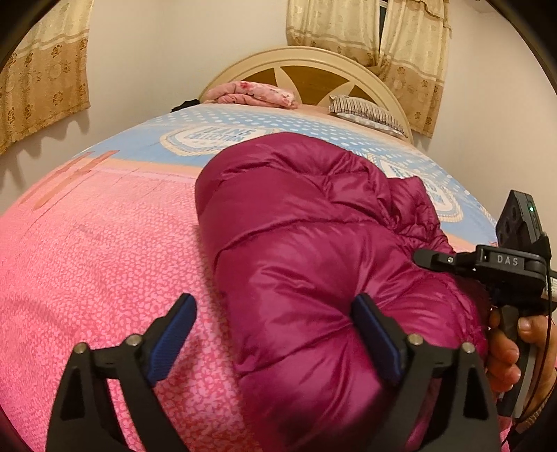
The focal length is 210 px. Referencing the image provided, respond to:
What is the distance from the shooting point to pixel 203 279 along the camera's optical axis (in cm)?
17.1

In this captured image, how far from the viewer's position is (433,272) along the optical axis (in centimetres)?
14.0

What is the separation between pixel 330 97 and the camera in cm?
136.7

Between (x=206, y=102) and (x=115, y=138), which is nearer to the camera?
(x=115, y=138)

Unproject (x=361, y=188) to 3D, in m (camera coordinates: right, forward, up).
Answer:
(0.071, 0.157, 0.039)

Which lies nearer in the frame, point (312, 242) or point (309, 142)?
point (312, 242)

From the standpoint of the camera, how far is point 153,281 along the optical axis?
157 mm

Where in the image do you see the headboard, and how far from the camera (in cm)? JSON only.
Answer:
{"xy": [306, 69], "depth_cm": 127.6}

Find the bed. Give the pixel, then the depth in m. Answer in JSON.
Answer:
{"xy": [104, 261], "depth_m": 0.159}

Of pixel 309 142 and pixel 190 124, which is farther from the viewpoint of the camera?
pixel 190 124

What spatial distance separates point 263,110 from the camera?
37.37 inches

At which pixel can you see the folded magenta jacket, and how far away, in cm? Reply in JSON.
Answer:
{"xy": [313, 250], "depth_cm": 10.1}

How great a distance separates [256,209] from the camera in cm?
11.9

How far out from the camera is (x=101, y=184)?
263mm

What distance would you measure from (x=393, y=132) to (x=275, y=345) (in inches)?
63.36

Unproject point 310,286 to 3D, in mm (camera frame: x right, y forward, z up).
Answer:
(17, 93, -22)

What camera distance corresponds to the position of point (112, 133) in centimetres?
116.0

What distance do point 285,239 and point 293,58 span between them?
181.0 cm

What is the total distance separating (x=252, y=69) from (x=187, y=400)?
75.18 inches
